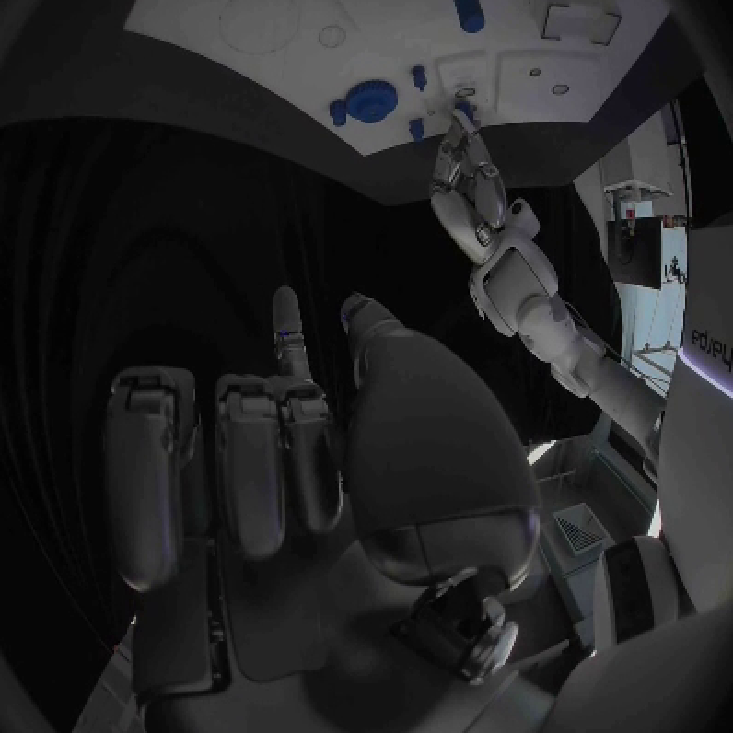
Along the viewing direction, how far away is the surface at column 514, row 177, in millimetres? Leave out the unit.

516

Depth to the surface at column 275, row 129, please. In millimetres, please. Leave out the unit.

260

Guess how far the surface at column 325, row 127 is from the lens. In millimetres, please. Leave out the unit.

282

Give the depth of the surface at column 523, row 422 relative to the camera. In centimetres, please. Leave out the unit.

120.5

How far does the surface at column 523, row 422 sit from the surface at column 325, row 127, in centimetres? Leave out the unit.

140.0

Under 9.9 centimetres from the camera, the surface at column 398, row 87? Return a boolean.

false

